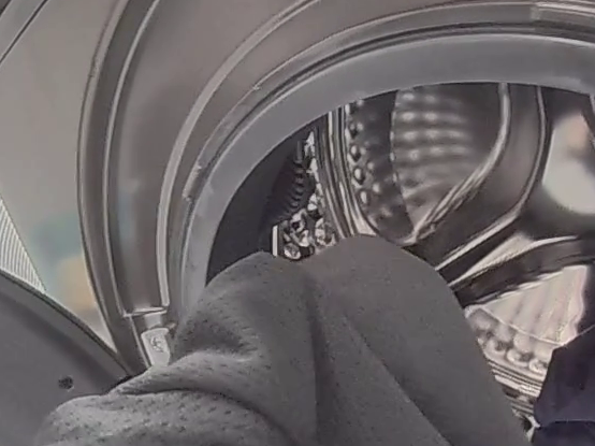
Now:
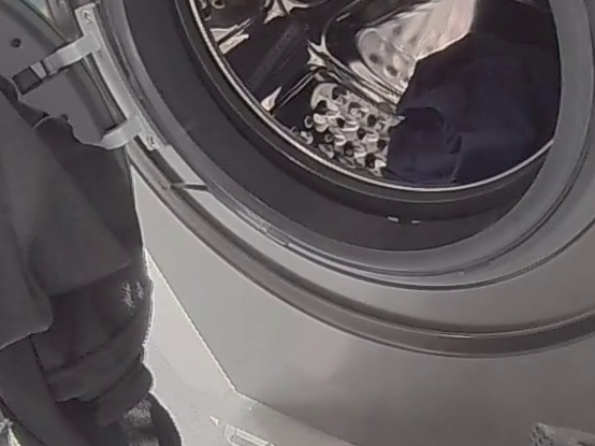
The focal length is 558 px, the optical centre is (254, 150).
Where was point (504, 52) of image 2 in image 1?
out of view
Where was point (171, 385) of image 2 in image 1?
out of view
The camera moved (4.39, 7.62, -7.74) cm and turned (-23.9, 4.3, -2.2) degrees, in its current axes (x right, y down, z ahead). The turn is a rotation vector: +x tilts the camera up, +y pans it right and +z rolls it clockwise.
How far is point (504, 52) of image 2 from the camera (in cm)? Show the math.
In image 1: out of view, so can't triangulate
Depth by eye ≈ 44.3 cm
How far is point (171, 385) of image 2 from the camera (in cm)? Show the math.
In image 1: out of view, so can't triangulate
Depth by eye ≈ 77.2 cm
